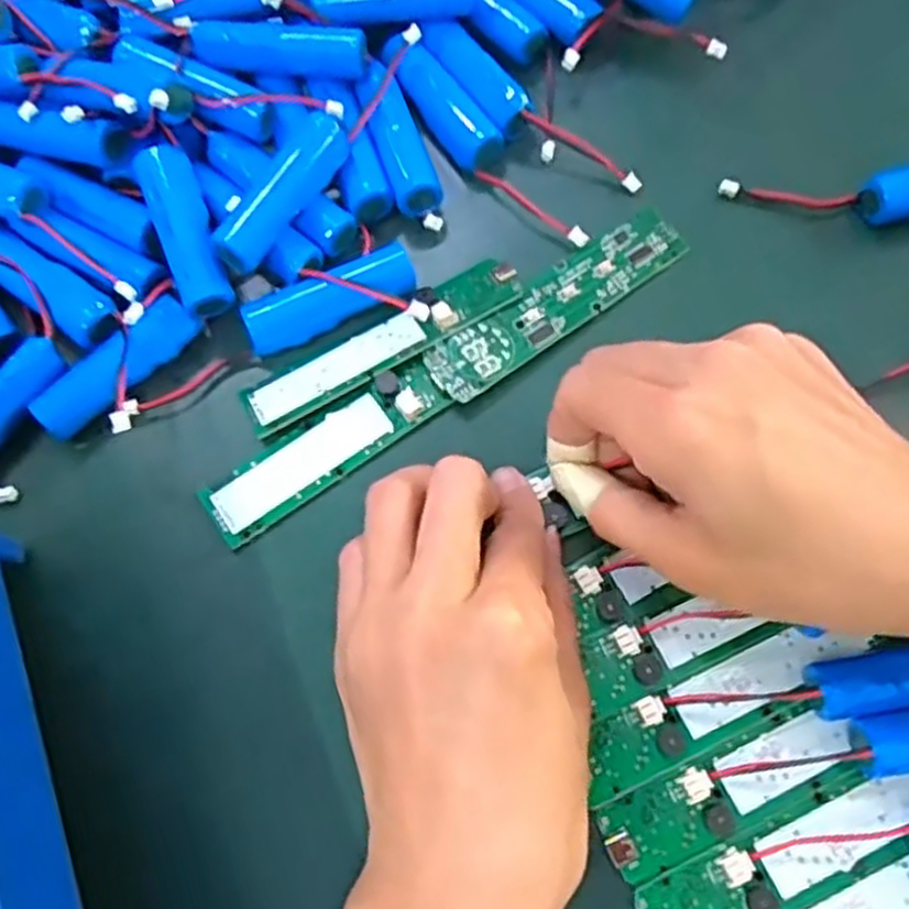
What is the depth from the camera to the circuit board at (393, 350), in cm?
31.9
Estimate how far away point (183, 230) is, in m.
0.310
